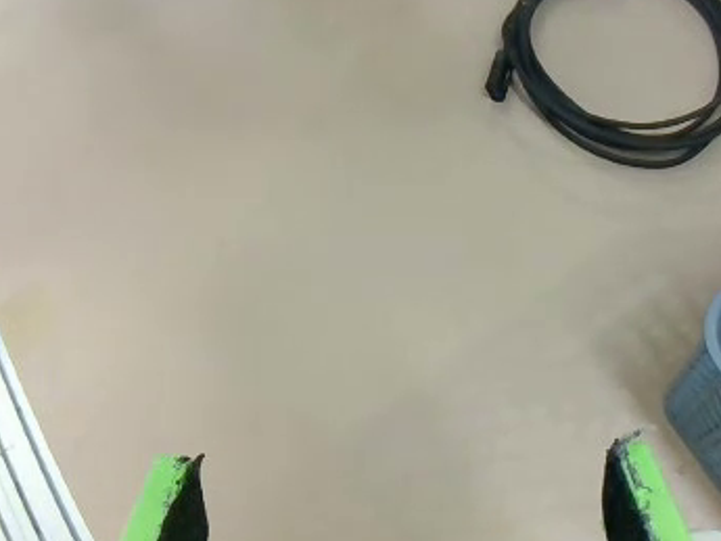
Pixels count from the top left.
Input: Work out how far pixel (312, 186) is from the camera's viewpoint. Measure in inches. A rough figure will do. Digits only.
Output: 18
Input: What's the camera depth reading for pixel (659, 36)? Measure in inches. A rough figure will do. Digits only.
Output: 18
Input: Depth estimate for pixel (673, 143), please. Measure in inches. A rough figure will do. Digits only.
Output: 17
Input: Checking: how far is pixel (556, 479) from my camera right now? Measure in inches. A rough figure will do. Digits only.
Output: 15
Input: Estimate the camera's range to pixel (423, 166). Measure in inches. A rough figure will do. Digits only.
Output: 18
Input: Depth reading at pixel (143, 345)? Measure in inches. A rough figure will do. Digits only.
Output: 17
